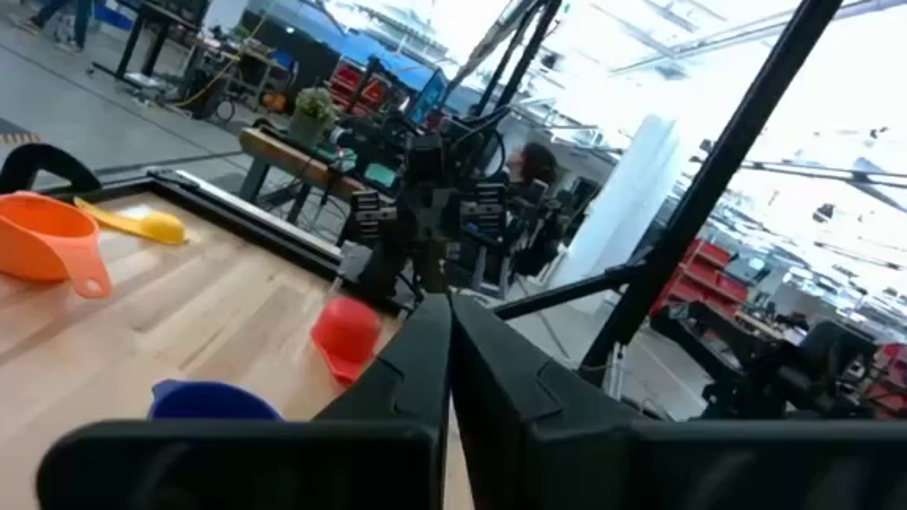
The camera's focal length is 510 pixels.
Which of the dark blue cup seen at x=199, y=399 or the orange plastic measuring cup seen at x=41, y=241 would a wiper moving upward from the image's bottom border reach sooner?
The dark blue cup.

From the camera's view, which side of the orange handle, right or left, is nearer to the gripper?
Right.

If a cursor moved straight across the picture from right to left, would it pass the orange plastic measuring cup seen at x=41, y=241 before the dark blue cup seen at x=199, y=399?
No.

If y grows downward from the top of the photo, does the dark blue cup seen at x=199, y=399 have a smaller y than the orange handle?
No.

